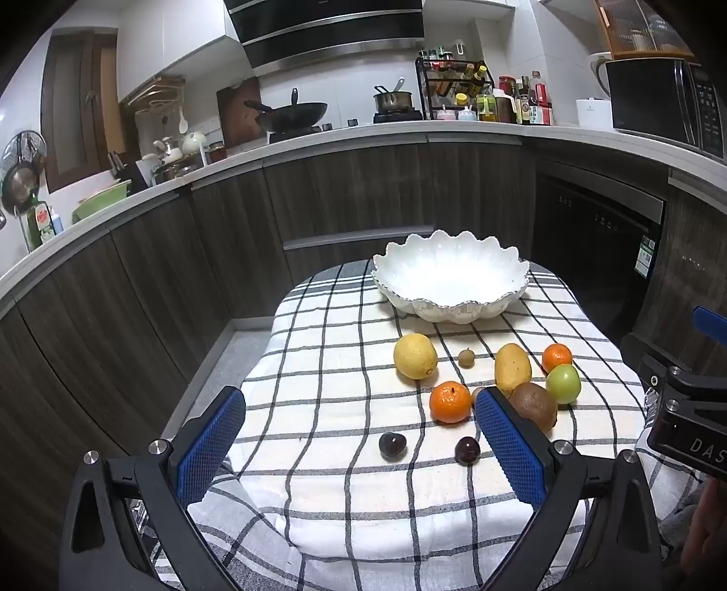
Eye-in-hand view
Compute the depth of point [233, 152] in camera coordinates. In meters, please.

Around 1.303 meters

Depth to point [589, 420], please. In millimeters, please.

Around 231 millimeters

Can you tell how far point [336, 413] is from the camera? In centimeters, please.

Around 32.0 centimeters

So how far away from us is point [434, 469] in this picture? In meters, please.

Around 0.240 meters

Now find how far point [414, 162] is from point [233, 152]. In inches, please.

Around 42.9 inches

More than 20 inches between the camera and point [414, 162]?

Yep

